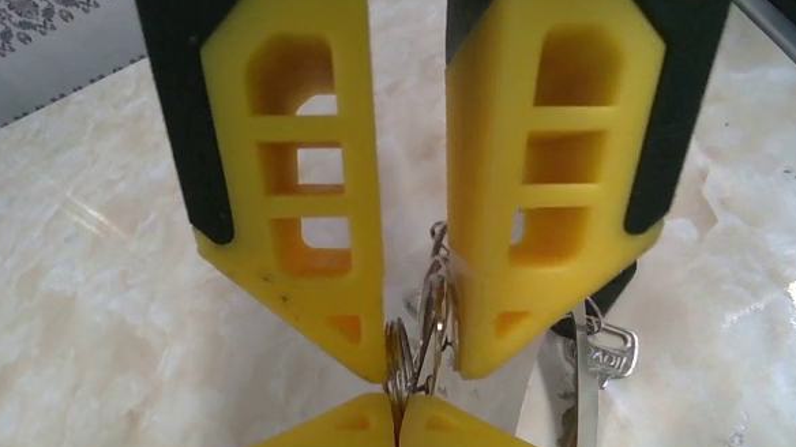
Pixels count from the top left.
**Question:** From the tips of the fingers, how far forward along the approach axis is the silvery key at (607,349), in inches? Digits only.
**Answer:** 3.8

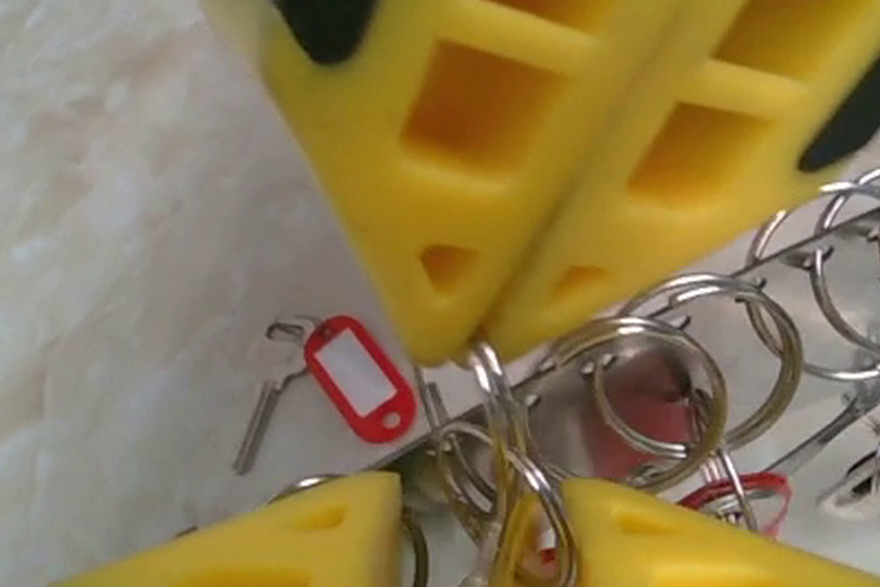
**Question:** From the tips of the fingers, how far forward along the approach axis is the red tag at (353,379), in inches? Digits only.
**Answer:** 6.0

